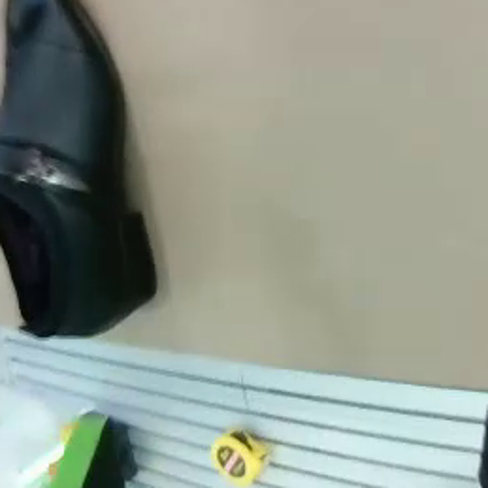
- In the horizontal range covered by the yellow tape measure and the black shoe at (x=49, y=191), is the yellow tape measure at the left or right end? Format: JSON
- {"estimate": "right"}
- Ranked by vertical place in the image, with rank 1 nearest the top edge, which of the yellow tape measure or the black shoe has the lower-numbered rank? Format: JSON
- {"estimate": "the black shoe"}
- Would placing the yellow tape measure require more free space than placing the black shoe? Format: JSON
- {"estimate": "no"}
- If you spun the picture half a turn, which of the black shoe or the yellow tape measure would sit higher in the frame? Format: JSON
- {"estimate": "the yellow tape measure"}
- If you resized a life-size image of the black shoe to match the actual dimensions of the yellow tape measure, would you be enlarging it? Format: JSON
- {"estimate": "no"}
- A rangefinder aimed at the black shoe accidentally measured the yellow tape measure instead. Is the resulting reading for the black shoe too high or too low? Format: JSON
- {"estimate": "too high"}
